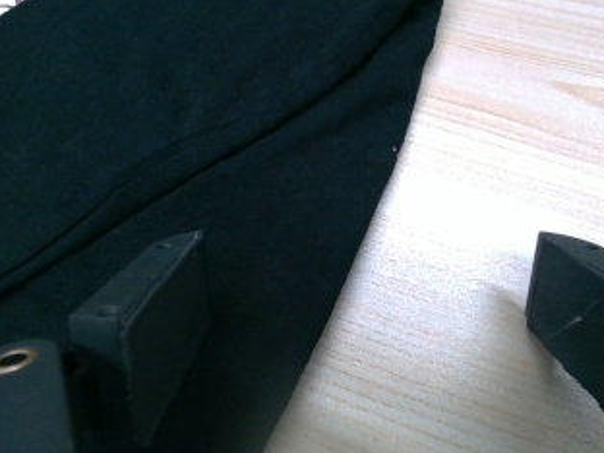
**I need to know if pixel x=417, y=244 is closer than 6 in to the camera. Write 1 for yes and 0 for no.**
1

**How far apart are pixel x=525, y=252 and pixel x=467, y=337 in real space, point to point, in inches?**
1.2 in

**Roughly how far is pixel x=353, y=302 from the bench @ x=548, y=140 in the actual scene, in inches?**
3.2 in

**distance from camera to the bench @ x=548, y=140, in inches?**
4.9 in

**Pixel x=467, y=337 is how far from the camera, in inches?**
3.9 in

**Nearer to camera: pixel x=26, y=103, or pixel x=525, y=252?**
pixel x=525, y=252

